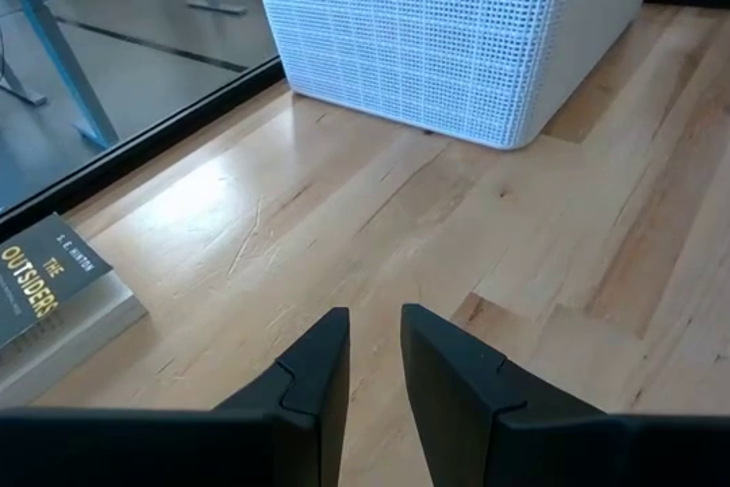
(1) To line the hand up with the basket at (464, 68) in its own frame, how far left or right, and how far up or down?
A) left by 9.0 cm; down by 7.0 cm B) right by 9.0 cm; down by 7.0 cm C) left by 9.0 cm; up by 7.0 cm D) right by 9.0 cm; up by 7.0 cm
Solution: D) right by 9.0 cm; up by 7.0 cm
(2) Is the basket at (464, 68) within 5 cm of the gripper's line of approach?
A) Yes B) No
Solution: B) No
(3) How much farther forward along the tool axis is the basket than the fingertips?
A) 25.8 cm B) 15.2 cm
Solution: A) 25.8 cm
